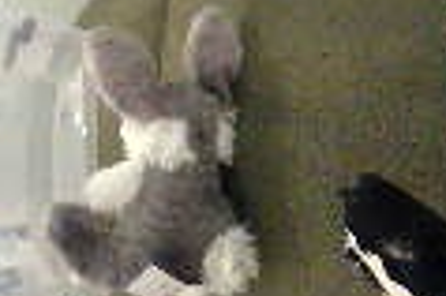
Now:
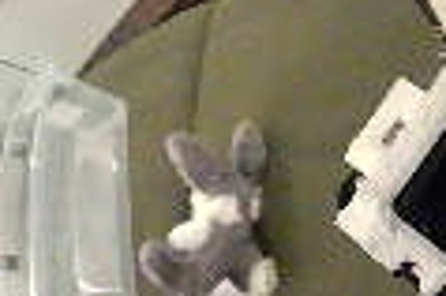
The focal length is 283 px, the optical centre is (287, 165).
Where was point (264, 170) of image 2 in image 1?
[237, 81]
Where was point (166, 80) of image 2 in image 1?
out of view
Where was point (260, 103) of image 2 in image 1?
out of view
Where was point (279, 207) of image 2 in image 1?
[263, 140]
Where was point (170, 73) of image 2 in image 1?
out of view
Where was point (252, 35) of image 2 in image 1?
out of view
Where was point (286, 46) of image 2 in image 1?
out of view
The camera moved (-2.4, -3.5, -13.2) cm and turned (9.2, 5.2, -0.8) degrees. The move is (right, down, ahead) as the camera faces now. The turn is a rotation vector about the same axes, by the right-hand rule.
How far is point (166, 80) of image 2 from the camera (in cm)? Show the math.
Match in image 1: out of view, so can't triangulate
Depth by eye ≈ 49.1 cm
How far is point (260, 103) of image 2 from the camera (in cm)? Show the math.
Match in image 1: out of view, so can't triangulate
Depth by eye ≈ 37.0 cm
